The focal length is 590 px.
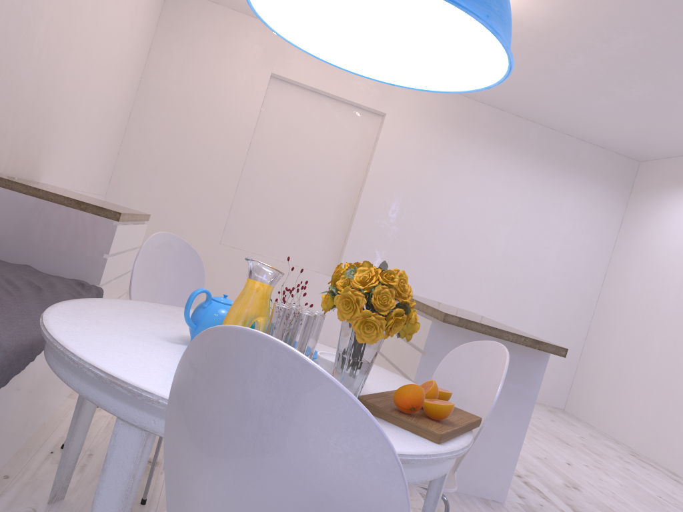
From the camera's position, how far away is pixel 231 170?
5.86 meters

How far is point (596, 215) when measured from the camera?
661cm

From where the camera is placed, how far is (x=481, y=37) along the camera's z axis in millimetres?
1324

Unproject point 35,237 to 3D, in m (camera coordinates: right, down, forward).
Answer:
(-1.44, -0.09, 2.78)

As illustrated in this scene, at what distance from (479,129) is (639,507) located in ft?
12.9

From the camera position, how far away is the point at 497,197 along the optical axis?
251 inches

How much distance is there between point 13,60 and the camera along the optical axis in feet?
9.31

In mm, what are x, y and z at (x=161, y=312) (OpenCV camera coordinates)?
(-556, 174, 1829)

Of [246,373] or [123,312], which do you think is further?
[123,312]

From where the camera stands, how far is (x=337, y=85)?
600 cm

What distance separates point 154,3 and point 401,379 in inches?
184

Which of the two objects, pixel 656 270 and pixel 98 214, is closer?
pixel 98 214

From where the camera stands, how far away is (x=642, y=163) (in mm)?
6620

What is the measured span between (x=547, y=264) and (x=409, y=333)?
5547 mm

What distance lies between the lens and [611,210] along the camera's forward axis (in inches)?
261

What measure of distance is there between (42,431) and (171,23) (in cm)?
454

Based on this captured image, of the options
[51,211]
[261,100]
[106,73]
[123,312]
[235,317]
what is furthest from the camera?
[261,100]

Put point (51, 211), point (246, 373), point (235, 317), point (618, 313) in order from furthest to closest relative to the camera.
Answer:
point (618, 313) > point (51, 211) > point (235, 317) > point (246, 373)

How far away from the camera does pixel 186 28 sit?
224 inches

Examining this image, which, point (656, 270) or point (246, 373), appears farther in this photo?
point (656, 270)

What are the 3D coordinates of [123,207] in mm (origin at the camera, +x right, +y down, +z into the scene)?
(-1328, -294, 3595)

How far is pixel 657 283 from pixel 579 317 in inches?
39.2

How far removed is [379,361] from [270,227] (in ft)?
9.70
